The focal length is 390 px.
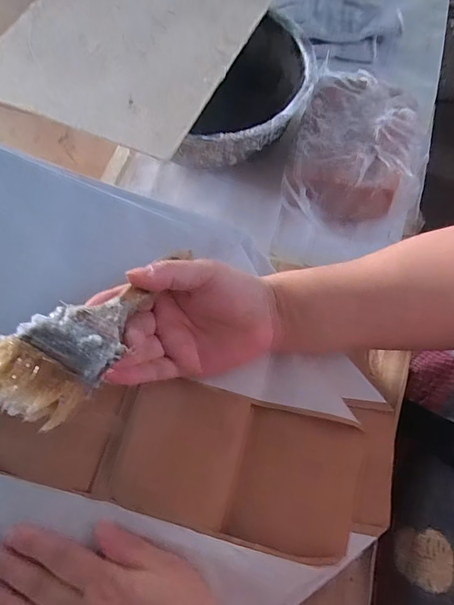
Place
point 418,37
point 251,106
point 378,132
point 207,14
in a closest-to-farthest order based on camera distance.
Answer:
point 378,132 → point 207,14 → point 251,106 → point 418,37

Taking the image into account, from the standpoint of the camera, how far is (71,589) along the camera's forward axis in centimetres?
21.9

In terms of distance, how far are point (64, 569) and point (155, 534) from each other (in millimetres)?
58

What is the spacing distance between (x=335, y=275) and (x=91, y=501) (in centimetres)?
23.9

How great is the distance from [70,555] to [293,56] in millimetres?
520

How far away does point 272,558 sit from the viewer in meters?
0.238

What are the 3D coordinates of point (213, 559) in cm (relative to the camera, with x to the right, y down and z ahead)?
(-0.9, 17.1, 24.1)

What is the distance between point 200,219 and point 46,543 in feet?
0.913

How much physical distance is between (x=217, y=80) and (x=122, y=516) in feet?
1.326

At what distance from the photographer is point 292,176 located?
0.414 meters

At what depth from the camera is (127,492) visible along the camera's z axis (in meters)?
0.256

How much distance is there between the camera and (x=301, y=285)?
29.6cm

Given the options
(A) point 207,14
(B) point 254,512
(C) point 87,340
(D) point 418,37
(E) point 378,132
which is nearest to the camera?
(C) point 87,340

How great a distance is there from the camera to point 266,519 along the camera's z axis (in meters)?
0.265

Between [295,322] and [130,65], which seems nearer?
[295,322]

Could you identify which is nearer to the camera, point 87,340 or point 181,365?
point 87,340

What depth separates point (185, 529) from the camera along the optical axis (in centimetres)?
24.8

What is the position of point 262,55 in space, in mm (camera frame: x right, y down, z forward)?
(42, -285, 489)

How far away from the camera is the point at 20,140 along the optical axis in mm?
505

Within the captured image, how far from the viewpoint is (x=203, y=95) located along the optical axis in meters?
0.407

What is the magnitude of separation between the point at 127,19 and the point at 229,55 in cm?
12.4

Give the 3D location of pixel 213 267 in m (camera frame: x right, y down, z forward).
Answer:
(-0.010, -0.023, 0.276)

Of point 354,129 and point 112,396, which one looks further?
point 354,129
